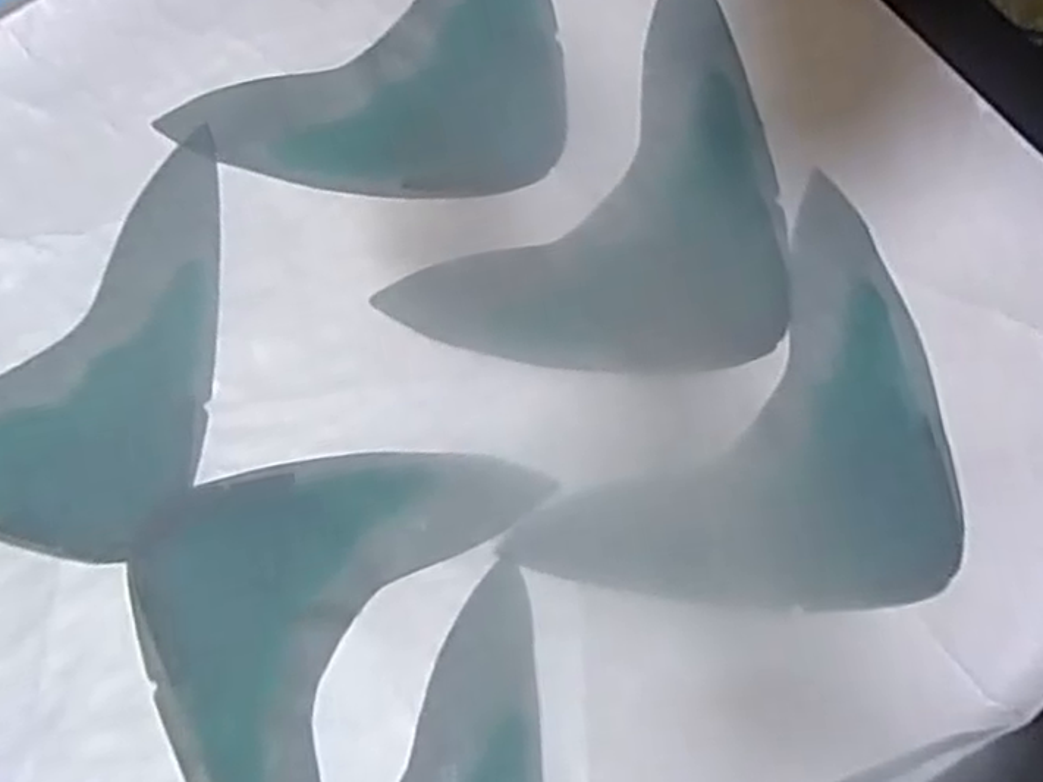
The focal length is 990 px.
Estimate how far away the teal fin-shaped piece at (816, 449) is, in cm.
34.7
